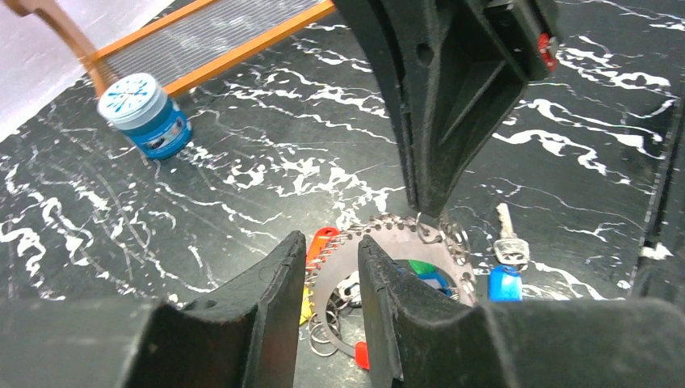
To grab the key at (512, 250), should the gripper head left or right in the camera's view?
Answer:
right
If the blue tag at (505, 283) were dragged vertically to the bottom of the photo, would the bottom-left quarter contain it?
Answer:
no
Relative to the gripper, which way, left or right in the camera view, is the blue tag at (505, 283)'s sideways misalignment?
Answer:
right
